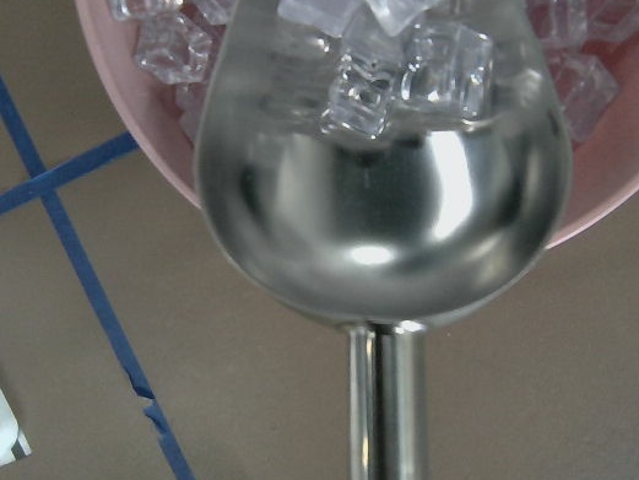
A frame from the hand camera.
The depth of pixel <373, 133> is 12.9 cm.
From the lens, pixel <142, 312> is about 30.2 cm away.
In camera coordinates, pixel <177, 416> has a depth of 30.9 cm.
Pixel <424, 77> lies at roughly 13.5 cm from the camera.
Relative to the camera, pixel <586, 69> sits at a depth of 19.2 cm.
